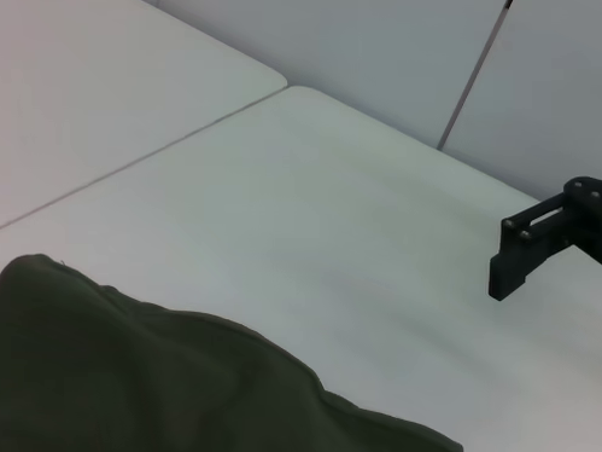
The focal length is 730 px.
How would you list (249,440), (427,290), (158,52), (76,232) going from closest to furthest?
(249,440) < (76,232) < (427,290) < (158,52)

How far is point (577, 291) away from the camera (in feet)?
2.089

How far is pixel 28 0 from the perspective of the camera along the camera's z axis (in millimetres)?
777

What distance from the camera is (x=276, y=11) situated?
32.72 inches

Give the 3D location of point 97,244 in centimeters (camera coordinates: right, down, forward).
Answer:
(-13.3, 1.2, 48.2)

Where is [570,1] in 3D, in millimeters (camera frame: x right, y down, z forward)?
(255, -212, 694)

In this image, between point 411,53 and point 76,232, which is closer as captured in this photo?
point 76,232

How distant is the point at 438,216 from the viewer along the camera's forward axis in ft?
2.204

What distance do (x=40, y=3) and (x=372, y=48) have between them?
13.98 inches

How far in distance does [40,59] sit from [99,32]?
0.372 ft

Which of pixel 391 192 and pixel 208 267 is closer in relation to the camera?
pixel 208 267

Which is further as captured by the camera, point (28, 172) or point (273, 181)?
point (273, 181)

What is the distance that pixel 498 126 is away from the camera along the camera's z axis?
0.773 metres

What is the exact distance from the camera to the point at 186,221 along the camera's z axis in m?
0.538

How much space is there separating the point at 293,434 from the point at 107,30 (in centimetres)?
54.1

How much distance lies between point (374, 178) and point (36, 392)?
0.404 metres

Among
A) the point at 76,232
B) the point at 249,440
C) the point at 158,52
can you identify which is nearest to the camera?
the point at 249,440

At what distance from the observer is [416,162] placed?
75.8cm

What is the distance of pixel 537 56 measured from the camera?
2.383 ft

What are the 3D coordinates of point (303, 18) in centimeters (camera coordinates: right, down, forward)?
(0.3, -23.2, 82.1)

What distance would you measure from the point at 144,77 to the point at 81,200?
0.776ft

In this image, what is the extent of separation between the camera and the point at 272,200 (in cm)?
60.2

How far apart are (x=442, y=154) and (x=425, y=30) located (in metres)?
0.132
